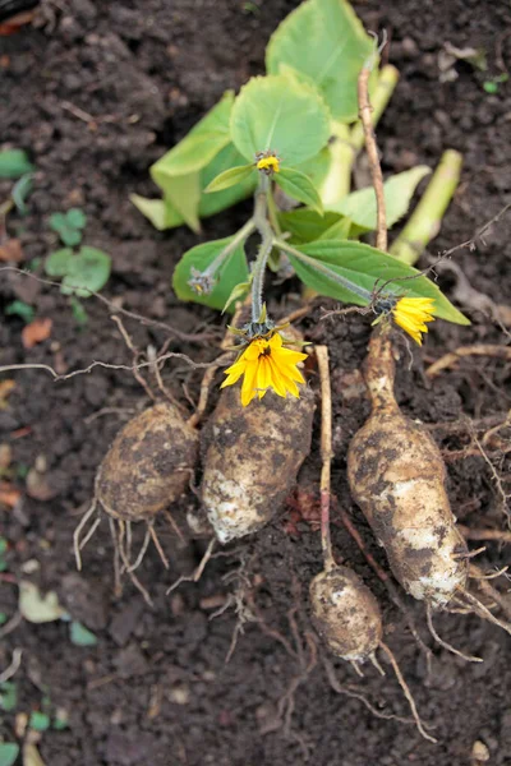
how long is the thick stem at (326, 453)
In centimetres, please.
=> 8.9 centimetres
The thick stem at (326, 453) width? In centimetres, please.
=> 0.4 centimetres
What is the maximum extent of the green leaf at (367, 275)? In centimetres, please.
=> 7.5 centimetres
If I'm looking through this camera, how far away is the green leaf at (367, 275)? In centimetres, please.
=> 39.4 centimetres
